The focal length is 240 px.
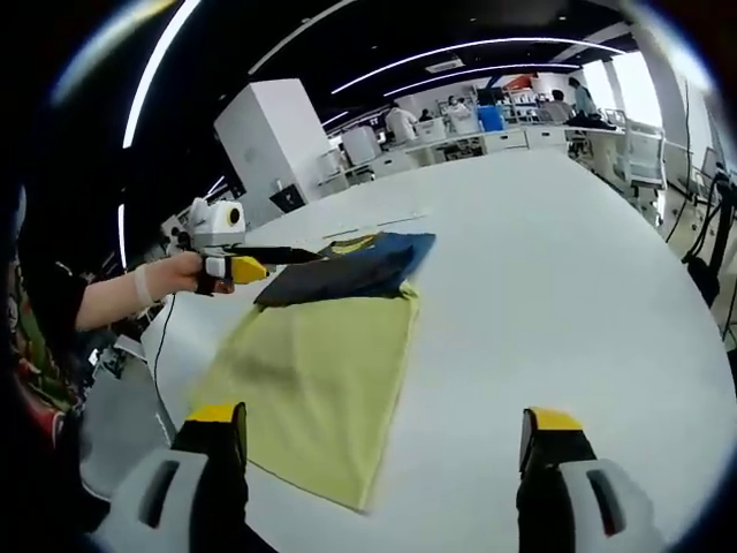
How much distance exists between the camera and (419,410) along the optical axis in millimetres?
175

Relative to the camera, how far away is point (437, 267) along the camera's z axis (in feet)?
1.05

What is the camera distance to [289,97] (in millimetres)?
2305

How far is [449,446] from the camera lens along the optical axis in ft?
0.47

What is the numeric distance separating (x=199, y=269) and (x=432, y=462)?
355mm

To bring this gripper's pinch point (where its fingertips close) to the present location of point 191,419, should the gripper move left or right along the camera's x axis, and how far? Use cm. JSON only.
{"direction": "left", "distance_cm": 9.3}

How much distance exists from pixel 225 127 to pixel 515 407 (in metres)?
4.02

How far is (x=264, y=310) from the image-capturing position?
42.0 cm

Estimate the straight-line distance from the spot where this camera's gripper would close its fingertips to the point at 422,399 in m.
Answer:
0.07

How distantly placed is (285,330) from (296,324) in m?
0.02

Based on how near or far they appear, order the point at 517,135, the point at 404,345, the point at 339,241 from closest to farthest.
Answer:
1. the point at 404,345
2. the point at 339,241
3. the point at 517,135

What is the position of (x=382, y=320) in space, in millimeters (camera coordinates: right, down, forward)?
(3, 31, 279)

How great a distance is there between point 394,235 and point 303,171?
2752 millimetres

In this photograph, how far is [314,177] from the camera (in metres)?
2.77

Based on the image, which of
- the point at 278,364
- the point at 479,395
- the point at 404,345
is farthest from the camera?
the point at 278,364

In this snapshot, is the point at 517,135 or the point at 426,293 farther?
the point at 517,135

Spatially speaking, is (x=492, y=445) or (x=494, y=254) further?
(x=494, y=254)

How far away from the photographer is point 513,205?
387 mm

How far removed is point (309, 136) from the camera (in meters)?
2.65

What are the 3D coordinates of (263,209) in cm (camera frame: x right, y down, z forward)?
(-165.5, -120.1, 299.8)

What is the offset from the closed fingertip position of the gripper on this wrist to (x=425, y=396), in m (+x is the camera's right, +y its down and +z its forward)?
(0.025, 0.028, 0.056)

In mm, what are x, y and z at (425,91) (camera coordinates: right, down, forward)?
(1129, -5088, 4454)

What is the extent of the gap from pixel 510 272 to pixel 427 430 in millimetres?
199

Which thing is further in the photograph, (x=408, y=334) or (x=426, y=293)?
(x=426, y=293)

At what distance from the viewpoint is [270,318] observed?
0.39 meters

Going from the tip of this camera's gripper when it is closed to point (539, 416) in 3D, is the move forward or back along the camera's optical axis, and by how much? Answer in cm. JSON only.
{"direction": "back", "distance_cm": 5.0}
